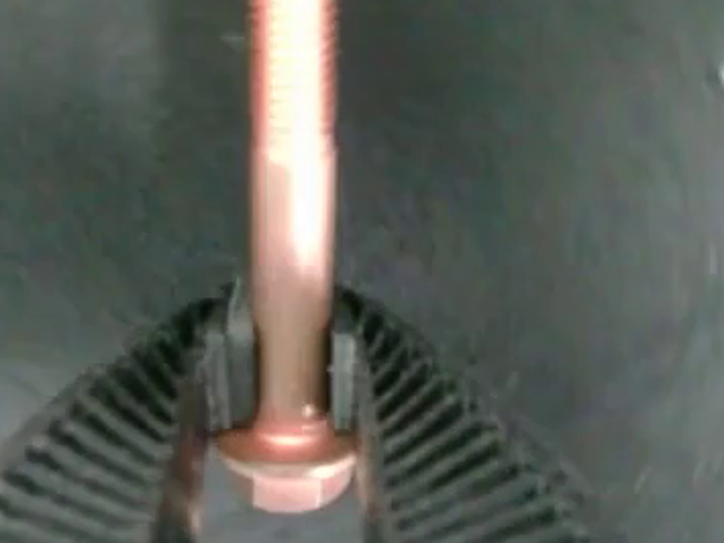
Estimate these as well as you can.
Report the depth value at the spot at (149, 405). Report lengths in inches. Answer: 4.1 inches
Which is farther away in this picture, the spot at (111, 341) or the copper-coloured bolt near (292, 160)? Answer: the spot at (111, 341)
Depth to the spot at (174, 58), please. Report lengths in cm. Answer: 11.9 centimetres
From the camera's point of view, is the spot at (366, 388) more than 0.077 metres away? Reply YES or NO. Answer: YES
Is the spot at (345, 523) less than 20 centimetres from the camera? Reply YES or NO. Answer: YES
